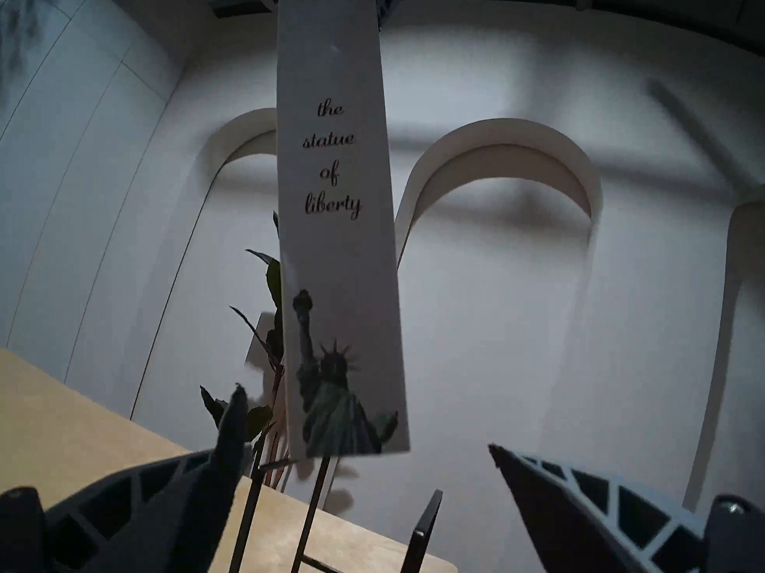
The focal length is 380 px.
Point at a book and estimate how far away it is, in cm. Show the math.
Pixel: (340, 227)
Endpoints: (279, 209), (392, 202)
Size in pixels = √((392 - 279)² + (209 - 202)²) = 113 px
Real size ≈ 4.0 cm
Distance = focal length · real size / size in pixels = 380 · 4.0 / 113 = 13.5 cm
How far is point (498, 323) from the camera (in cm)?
159.3
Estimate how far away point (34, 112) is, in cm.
147.3
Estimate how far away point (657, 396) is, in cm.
120.3
